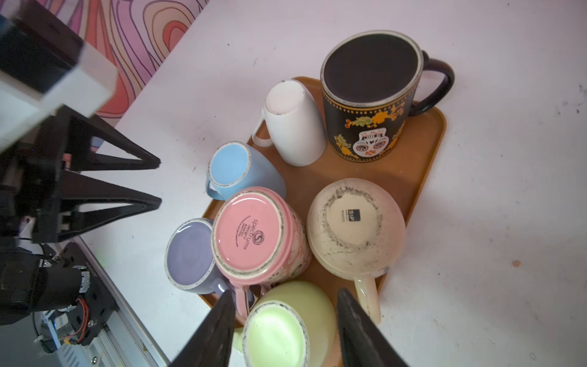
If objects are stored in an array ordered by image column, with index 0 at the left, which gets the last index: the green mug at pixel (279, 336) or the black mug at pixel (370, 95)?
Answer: the black mug
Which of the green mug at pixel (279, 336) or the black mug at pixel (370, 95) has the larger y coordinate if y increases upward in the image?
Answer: the black mug
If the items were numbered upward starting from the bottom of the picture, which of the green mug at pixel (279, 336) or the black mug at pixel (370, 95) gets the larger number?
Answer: the black mug
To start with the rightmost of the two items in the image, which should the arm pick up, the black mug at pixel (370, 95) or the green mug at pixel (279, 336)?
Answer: the black mug
